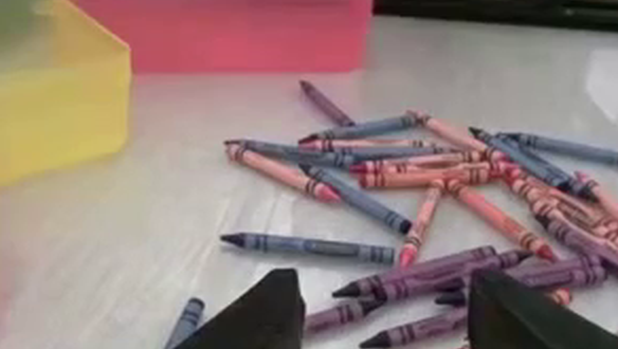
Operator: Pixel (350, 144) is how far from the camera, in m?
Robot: ~0.469 m
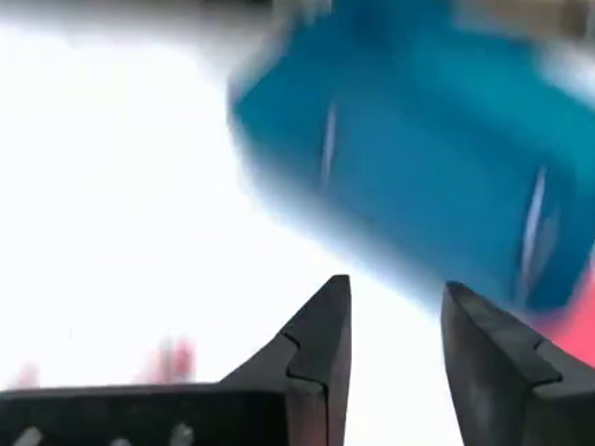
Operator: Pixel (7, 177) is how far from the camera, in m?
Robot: ~0.350 m
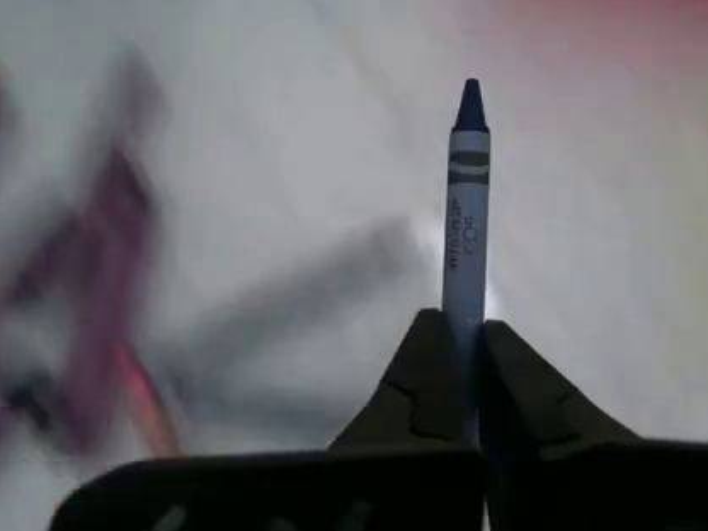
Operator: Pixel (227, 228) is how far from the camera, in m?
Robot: ~0.186 m
